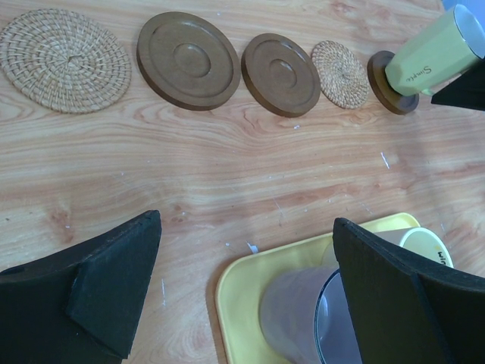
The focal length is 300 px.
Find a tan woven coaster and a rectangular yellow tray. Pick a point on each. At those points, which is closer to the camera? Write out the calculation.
Tan woven coaster: at (344, 81), depth ≈ 41.9 cm
Rectangular yellow tray: at (243, 282), depth ≈ 27.6 cm
Comparison: 27.6 < 41.9
Closer: rectangular yellow tray
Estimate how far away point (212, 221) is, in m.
0.281
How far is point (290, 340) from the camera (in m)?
0.234
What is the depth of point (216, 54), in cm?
32.2
